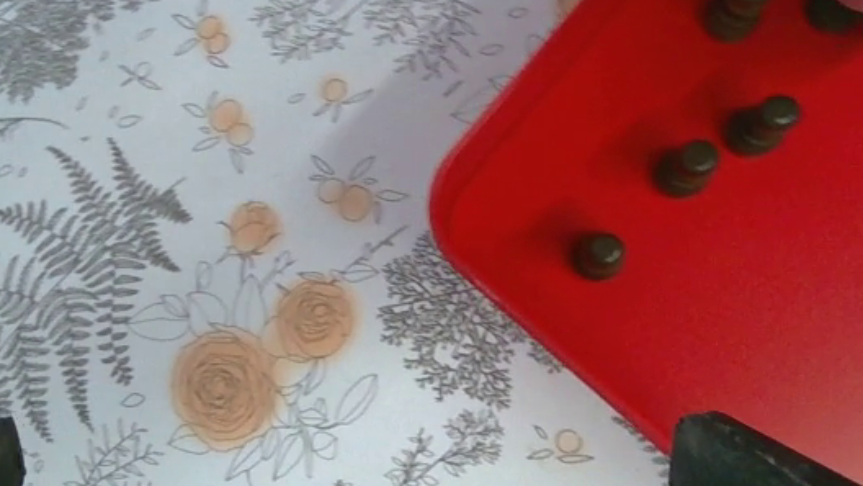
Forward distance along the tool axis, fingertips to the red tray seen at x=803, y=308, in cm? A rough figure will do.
10 cm

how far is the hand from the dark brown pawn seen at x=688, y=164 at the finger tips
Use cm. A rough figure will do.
15 cm

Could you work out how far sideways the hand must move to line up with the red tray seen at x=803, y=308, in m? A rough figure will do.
0.14 m right

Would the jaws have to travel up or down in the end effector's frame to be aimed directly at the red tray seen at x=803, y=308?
down

